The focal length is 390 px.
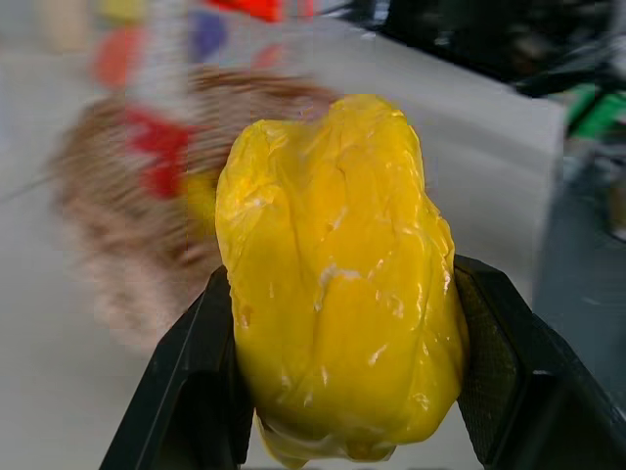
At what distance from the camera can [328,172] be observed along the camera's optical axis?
0.072m

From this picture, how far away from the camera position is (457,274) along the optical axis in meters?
0.079

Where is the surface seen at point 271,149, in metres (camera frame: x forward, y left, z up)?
(0.081, 0.009, 0.018)

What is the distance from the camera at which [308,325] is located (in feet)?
0.202

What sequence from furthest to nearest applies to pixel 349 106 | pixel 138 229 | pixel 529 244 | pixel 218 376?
pixel 529 244 → pixel 138 229 → pixel 349 106 → pixel 218 376

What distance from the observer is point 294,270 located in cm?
6.4

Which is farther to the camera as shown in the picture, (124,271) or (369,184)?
(124,271)

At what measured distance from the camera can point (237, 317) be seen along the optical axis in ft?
0.207

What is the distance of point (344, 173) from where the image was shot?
7.1 centimetres

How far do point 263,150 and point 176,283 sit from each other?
0.336 ft

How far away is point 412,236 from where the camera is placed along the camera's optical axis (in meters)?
0.065

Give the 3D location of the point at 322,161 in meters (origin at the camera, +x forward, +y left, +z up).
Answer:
(0.075, -0.002, 0.015)

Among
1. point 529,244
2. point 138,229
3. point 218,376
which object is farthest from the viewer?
point 529,244

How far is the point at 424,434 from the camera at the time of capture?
0.063 m

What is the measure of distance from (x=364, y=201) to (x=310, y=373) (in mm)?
30

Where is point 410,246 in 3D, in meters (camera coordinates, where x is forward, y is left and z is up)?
(0.065, -0.016, -0.002)

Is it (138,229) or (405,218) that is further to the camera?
(138,229)

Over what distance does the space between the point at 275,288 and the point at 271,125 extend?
0.138 feet

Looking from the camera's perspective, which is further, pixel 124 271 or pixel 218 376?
pixel 124 271

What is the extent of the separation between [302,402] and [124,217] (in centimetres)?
13.1

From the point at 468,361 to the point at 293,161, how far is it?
1.98 inches

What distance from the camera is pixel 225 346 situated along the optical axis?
0.061 m
